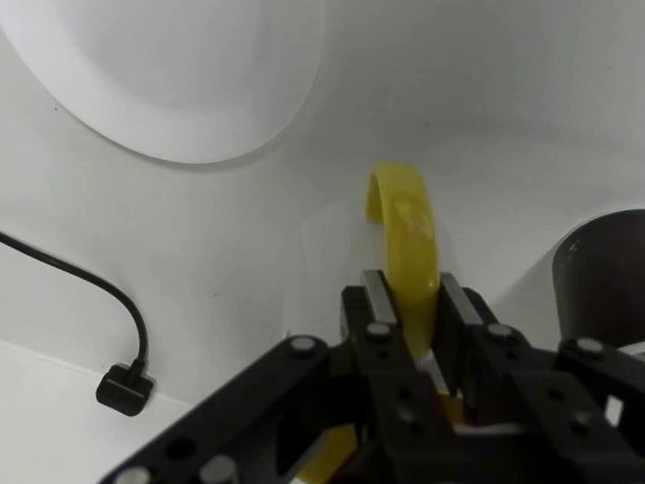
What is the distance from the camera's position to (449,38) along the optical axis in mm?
271

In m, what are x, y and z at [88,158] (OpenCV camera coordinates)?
(-0.170, -0.061, 0.374)

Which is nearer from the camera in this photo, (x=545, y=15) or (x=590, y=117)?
(x=545, y=15)

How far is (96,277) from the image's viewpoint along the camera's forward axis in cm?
45.2

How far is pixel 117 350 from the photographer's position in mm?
538

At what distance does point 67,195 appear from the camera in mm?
404

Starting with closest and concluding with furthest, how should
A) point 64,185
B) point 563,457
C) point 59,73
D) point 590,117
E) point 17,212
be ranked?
1. point 563,457
2. point 590,117
3. point 59,73
4. point 64,185
5. point 17,212

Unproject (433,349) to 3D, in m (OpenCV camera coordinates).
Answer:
(0.034, 0.033, 0.162)

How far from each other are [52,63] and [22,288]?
27.2cm

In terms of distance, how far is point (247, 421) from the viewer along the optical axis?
0.315ft

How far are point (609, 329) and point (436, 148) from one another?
0.133m

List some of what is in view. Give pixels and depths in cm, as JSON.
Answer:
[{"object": "black plug", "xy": [125, 388], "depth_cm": 51.6}, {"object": "black-and-white mug", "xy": [633, 274], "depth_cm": 27.7}, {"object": "white plate", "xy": [222, 139], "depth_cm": 32.5}]

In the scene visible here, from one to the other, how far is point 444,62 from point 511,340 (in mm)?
194

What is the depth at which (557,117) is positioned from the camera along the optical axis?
0.287m

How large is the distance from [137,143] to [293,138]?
104mm

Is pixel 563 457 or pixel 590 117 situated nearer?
pixel 563 457

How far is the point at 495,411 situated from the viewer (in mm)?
113

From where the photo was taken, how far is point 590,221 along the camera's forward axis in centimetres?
32.5
